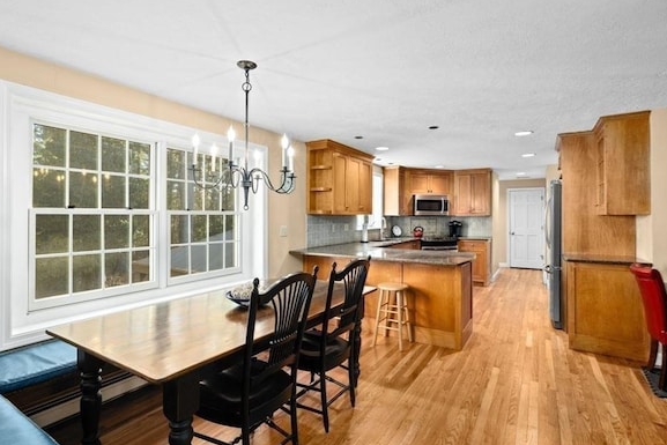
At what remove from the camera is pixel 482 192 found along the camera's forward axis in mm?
6994

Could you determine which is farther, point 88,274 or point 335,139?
point 335,139

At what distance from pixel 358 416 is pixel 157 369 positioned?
153cm

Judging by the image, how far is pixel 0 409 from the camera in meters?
1.49

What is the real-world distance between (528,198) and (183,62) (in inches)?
332

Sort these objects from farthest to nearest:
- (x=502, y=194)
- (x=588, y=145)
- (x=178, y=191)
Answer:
(x=502, y=194) → (x=588, y=145) → (x=178, y=191)

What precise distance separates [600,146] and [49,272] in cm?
500

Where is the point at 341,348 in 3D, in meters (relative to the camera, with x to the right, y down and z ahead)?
(0.06, 0.87, 2.44)

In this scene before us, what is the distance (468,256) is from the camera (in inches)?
163

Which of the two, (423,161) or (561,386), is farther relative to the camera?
(423,161)

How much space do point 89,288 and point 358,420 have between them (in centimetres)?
211

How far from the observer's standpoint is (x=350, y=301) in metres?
2.37

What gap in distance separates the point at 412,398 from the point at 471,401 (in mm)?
420

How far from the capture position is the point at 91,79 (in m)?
2.41

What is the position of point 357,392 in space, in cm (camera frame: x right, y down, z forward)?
(19, 130, 271)

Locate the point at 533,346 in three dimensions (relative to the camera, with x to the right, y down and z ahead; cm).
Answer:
(207, 128, 364)

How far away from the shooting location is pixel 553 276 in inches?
165

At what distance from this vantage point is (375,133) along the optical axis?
404 centimetres

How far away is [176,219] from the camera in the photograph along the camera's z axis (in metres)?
3.11

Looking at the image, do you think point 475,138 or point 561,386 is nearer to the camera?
point 561,386

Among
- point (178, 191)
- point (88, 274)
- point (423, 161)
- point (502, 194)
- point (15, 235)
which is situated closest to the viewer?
point (15, 235)

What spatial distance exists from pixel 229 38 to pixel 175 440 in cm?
193

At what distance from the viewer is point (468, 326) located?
155 inches
